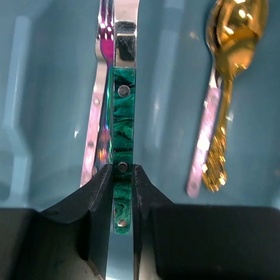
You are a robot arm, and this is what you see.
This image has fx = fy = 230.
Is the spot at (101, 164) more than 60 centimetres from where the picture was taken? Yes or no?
no
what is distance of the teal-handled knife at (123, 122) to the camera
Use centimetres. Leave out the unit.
12.4
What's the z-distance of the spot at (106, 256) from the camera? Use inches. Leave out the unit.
4.2
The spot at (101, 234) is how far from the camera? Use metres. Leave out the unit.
0.090
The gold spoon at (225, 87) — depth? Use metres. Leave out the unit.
0.229
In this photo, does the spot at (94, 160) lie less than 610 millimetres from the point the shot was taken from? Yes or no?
yes
